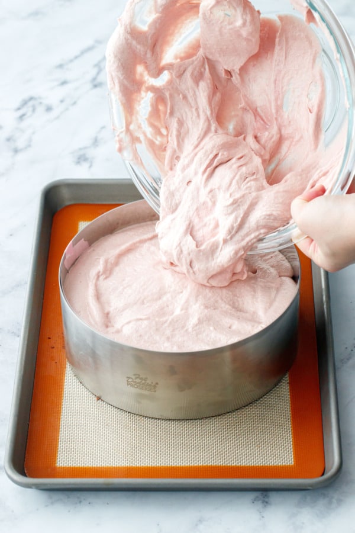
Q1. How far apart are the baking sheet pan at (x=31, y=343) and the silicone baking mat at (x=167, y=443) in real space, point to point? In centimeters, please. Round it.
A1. Looks like 19cm.

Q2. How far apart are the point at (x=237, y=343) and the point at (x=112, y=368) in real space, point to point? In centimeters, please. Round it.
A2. Looks like 13cm.

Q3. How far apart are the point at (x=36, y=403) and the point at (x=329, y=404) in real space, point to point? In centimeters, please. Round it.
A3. Looks like 30cm.

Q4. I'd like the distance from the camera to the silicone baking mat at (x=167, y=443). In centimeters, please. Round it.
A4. 114cm from the camera.

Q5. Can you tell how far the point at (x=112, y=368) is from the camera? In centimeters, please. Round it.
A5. The depth is 113cm.

